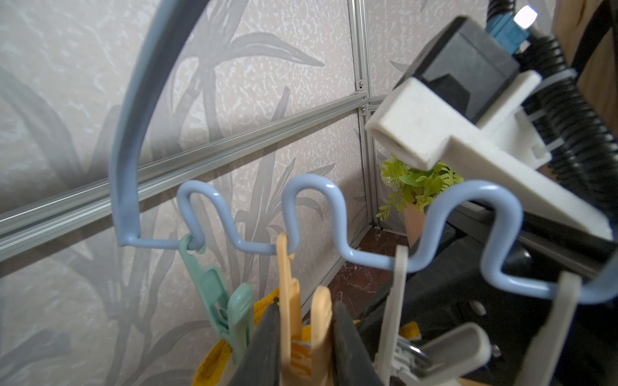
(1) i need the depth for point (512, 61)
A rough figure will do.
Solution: I'd say 8 cm.
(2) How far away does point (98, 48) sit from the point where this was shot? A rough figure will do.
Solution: It's about 23 cm away.
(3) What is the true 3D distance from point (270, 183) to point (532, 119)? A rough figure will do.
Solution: I get 38 cm.
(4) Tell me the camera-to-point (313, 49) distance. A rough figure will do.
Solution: I'd estimate 47 cm.
